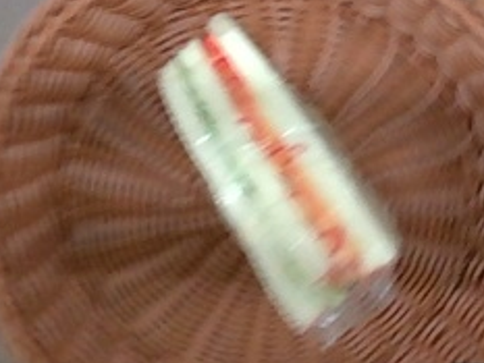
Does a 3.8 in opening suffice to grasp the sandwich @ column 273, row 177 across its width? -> Yes
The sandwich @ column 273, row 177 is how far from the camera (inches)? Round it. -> The sandwich @ column 273, row 177 appears at a camera distance of 13 in.
